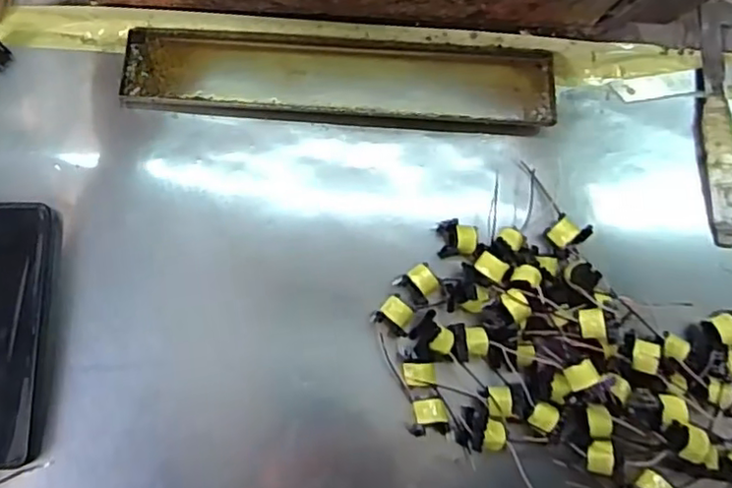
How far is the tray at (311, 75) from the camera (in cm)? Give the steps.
Edges: (121, 67), (554, 95)
Actual span: about 30.9 cm
Apparent span = sqrt((554 - 121)^2 + (95 - 67)^2) = 434 px
Focal length: about 620 px
Depth = focal length * actual span / apparent span = 620 * 30.9 / 434 = 44.1 cm
